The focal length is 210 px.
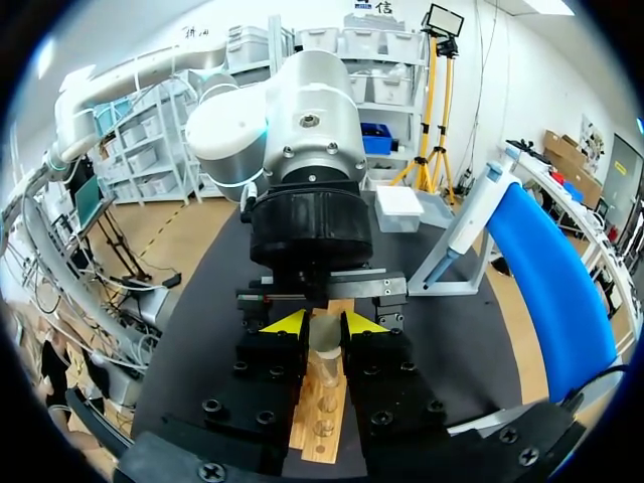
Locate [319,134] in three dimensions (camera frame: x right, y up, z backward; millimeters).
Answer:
(-5, 78, -152)

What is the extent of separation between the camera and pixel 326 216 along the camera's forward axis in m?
0.09

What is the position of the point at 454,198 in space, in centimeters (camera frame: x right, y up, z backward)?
(147.0, 41.7, -210.3)

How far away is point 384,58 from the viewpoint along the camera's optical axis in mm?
1115

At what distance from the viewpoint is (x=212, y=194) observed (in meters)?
2.16

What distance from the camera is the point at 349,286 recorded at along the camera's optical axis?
14.4cm

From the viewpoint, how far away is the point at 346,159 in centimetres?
16.4

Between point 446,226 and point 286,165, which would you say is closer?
point 286,165

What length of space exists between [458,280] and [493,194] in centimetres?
27.6

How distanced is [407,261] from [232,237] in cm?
43.8

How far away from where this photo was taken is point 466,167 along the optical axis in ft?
6.71

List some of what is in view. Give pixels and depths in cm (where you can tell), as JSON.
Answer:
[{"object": "stopper", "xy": [324, 336]}, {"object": "pipette", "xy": [473, 216], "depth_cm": 20.3}]

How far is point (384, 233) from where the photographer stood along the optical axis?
0.52 metres

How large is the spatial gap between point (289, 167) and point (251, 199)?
53 millimetres

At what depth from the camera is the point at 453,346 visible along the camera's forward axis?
0.28 m

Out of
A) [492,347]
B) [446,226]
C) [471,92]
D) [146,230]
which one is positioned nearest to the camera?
[492,347]

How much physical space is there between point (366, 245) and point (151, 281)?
1.98 meters
